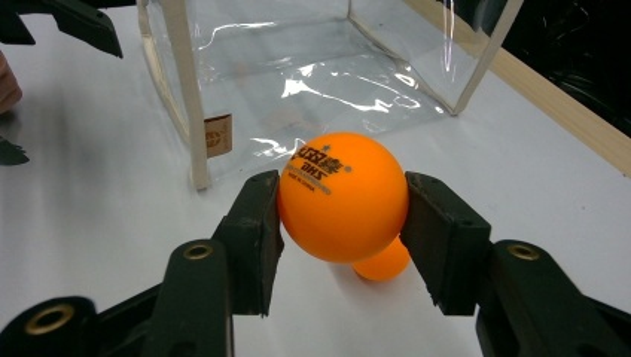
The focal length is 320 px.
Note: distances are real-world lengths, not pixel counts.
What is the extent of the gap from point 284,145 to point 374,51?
0.590ft

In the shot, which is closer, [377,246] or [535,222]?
[377,246]

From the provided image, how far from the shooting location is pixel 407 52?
0.36 m

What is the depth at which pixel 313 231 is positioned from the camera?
0.07 m

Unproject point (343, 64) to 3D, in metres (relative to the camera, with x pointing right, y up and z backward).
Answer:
(0.030, 0.120, -0.343)

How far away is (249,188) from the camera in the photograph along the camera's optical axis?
85mm

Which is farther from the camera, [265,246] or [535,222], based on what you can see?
[535,222]

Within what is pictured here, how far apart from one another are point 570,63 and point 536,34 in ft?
1.29

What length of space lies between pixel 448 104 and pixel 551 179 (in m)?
0.11

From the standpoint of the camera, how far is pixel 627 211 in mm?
259

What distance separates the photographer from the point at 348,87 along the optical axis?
320 millimetres

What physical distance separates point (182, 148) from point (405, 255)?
18.2 cm

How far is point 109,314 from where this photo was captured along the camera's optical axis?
0.197ft

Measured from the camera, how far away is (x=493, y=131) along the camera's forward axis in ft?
0.99

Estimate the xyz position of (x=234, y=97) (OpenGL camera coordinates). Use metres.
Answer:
(-0.073, 0.073, -0.293)

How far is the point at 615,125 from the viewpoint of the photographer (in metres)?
1.35

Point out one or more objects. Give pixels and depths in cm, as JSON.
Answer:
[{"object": "held orange ball", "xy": [343, 195], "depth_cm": 7.0}]

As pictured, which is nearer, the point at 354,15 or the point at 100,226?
the point at 100,226
